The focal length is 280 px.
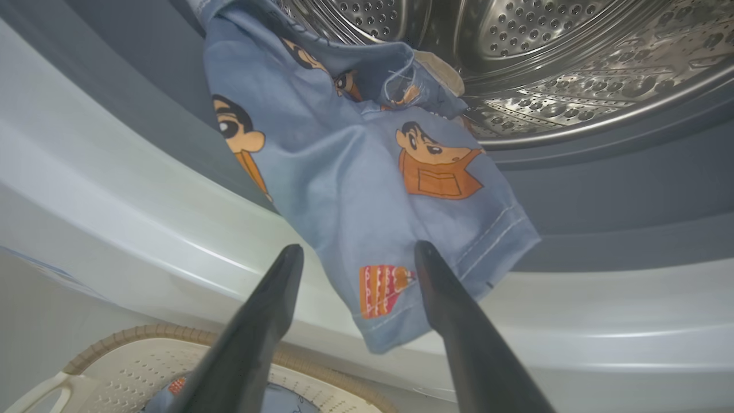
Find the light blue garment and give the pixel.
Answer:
(344, 189)

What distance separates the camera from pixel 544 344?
5.52 inches

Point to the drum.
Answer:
(545, 58)

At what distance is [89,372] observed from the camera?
0.198 metres

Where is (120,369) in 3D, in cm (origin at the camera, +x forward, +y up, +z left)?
(21.2, -13.1, 19.0)

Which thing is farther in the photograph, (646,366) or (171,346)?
(171,346)

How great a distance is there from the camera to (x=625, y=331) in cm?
12.3

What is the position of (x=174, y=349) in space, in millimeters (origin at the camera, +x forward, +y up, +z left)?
(211, -113, 144)

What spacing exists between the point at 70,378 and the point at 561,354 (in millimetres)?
313

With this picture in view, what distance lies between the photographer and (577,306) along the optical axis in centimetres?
12.0

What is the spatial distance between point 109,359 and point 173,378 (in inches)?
2.30

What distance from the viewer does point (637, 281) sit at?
0.103 m

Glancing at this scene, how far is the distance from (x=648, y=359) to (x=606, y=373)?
21mm

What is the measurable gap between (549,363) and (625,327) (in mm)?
40

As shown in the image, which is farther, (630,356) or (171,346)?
(171,346)

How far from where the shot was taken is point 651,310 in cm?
11.1

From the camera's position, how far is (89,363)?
0.192 meters

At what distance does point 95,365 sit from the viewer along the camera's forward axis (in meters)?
0.198
